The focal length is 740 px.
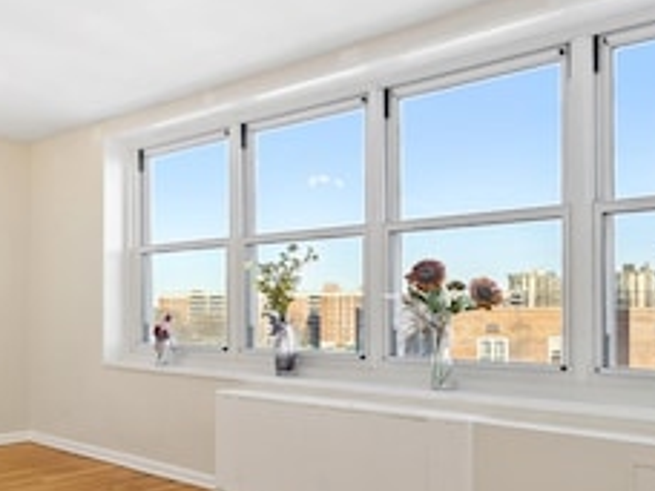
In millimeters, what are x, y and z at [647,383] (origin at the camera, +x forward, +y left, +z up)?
(3226, -1419, -621)

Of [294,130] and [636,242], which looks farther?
[294,130]

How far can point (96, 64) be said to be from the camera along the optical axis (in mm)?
4661

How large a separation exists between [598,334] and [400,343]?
122cm

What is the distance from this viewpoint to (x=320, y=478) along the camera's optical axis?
3.87m

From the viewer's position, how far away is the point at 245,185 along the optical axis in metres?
5.25

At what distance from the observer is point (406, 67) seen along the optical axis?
4259mm

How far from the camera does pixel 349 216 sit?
4.56m

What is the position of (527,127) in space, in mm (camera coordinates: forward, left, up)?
(3807, -1017, 581)

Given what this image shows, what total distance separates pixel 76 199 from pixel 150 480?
8.26 feet

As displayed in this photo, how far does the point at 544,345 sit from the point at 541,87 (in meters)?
1.29

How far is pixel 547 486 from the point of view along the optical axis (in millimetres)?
3103

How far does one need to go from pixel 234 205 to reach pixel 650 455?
10.8ft

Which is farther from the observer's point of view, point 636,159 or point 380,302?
point 380,302

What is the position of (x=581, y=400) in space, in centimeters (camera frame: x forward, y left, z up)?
(338, -118, -73)

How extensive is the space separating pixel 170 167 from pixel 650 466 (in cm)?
430

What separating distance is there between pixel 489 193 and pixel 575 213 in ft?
1.76

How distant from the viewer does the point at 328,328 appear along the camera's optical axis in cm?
466

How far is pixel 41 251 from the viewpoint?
262 inches

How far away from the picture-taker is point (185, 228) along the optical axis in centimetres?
579

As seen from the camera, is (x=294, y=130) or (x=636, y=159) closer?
(x=636, y=159)
